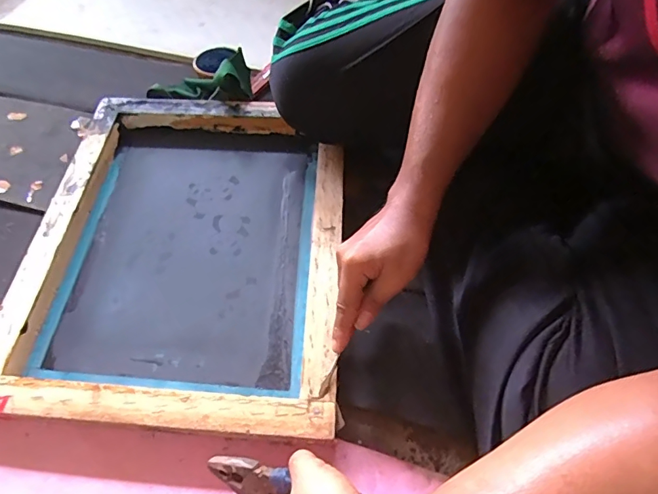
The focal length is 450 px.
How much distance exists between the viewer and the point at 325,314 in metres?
0.490

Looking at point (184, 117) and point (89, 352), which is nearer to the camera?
point (89, 352)

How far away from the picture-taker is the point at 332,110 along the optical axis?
2.028 ft

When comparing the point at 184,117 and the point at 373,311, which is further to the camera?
the point at 184,117

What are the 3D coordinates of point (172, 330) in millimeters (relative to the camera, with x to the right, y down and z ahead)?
(-180, 96, 504)

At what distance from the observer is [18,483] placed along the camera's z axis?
16.00 inches

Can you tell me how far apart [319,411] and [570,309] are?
241 millimetres

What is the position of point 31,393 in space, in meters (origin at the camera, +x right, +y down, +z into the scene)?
(-0.296, 0.145, 0.424)

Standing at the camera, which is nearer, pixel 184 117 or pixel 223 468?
pixel 223 468

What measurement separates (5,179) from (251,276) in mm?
392

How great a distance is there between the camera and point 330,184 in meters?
0.593

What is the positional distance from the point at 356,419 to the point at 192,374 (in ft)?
0.599

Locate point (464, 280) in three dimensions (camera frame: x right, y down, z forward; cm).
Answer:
(14.8, 3.7, 51.4)

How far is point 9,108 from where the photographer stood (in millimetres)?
695

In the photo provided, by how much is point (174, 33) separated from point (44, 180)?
15.37 inches

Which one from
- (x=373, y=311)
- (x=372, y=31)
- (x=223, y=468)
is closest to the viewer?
(x=223, y=468)

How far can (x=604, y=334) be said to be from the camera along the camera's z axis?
385 millimetres

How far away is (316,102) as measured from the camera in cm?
60.1

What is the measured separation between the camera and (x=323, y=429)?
427 millimetres

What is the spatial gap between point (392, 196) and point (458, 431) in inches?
9.73

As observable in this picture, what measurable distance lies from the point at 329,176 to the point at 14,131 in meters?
0.498

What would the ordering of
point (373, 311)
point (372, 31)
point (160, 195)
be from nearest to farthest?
point (373, 311) → point (372, 31) → point (160, 195)

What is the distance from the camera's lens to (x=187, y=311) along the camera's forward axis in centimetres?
51.9
